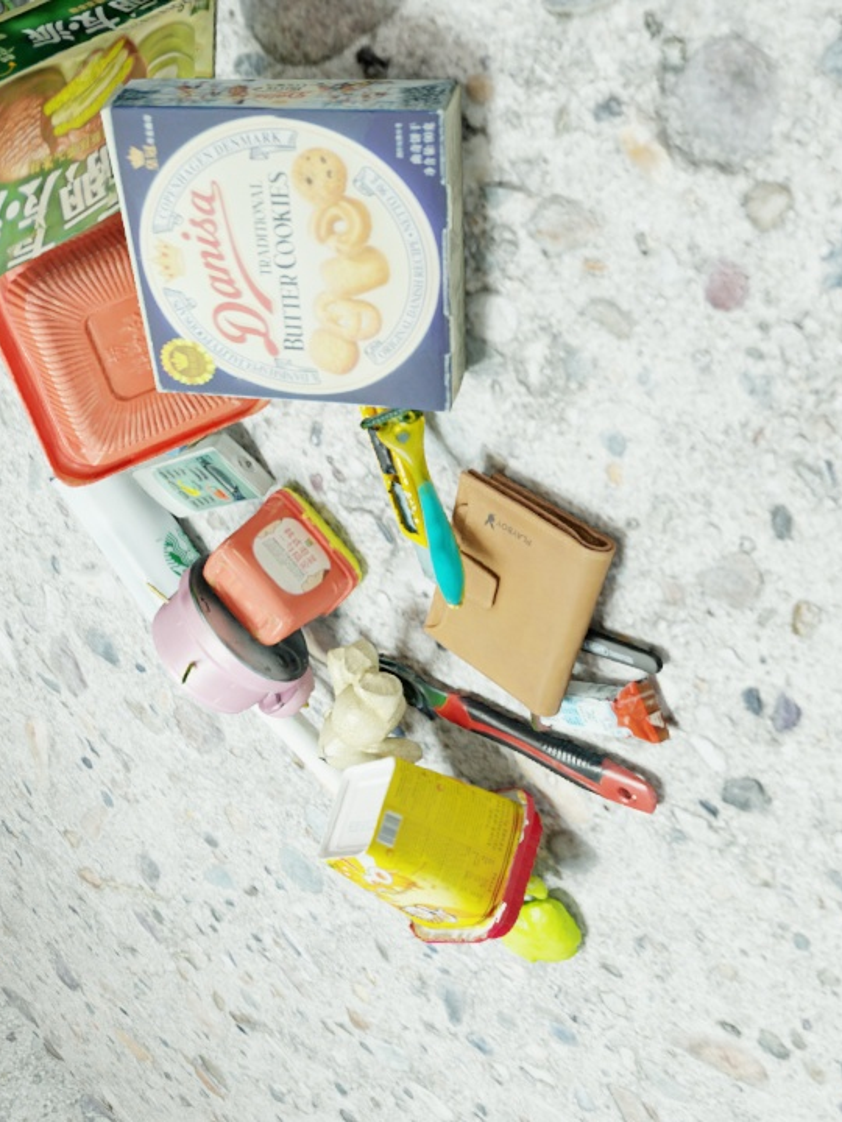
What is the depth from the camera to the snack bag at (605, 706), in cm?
89.7
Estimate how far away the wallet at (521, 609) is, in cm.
87.1
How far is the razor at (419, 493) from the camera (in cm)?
86.3
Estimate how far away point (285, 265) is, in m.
0.76
